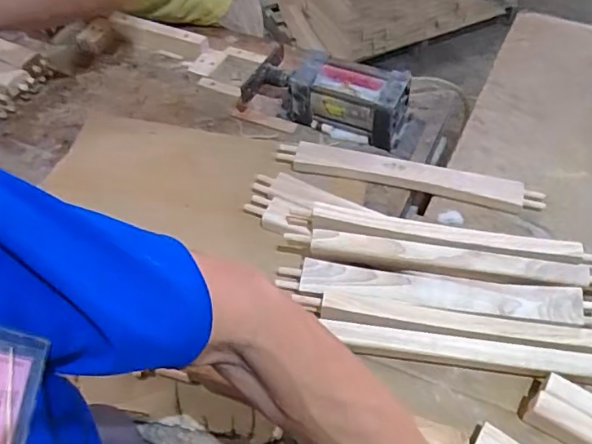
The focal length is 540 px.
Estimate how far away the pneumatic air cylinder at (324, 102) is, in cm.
94.9
